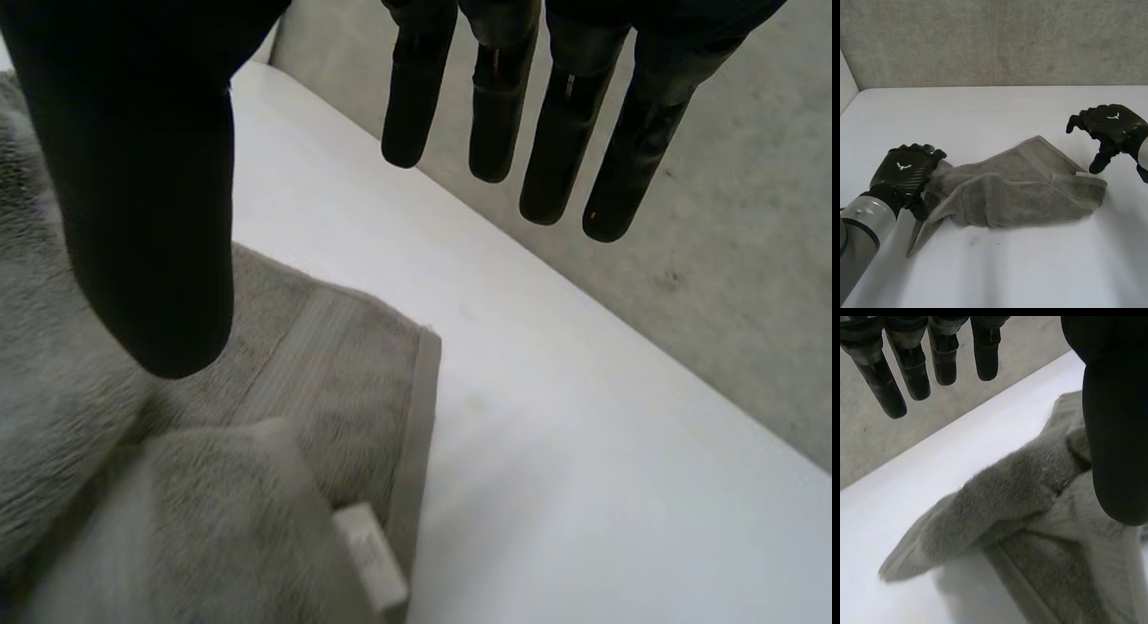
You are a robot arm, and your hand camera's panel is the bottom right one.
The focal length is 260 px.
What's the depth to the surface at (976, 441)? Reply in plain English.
That's 0.526 m.
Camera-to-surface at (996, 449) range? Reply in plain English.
It's 0.449 m away.
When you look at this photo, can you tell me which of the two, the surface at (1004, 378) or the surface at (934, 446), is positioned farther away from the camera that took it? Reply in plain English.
The surface at (1004, 378) is deeper.
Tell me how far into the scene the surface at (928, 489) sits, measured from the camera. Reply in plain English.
Somewhere near 0.437 m.
